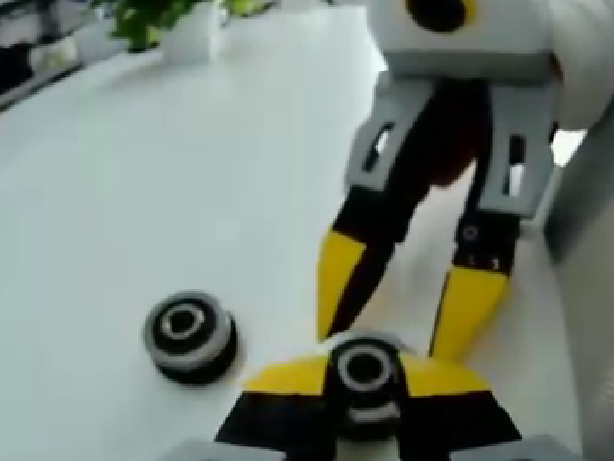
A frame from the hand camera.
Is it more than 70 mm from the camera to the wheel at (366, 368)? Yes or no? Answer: yes
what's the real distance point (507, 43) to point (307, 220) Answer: About 155 mm.
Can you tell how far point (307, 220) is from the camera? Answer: Somewhere near 227 mm.
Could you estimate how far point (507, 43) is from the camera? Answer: Looks like 105 mm.
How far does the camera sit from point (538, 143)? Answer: 114 mm from the camera.
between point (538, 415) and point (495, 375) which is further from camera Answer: Point (495, 375) is deeper.
